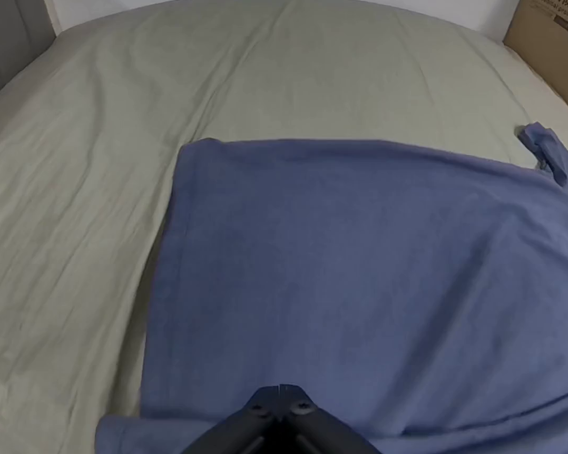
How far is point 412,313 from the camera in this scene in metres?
0.206

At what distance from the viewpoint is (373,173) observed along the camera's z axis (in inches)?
11.24

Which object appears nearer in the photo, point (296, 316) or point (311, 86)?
point (296, 316)

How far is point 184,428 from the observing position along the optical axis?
151 millimetres

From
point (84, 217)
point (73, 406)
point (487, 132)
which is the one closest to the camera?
point (73, 406)

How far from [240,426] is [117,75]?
21.14 inches

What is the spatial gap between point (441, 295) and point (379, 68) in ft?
1.244

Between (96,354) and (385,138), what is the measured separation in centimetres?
34.6

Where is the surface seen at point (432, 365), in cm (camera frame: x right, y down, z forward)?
(10.9, 9.7, 18.3)

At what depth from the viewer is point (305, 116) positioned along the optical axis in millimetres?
335

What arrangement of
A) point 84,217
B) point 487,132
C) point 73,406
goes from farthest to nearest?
point 487,132, point 84,217, point 73,406

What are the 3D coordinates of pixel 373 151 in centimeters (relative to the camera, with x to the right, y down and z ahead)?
(9.4, -8.1, 30.5)

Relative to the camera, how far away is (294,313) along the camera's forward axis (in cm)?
20.3

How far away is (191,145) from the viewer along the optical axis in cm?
30.1

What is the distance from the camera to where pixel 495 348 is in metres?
0.188

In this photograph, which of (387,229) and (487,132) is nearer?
(387,229)

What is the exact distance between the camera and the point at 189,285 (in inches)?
8.27

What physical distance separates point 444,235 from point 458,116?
23.1 cm

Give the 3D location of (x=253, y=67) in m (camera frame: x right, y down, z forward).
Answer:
(-0.044, -0.240, 0.409)

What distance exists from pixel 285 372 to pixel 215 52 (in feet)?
1.592

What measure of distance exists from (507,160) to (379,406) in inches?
13.76

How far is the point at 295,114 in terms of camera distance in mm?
337

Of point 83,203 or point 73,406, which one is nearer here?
point 73,406
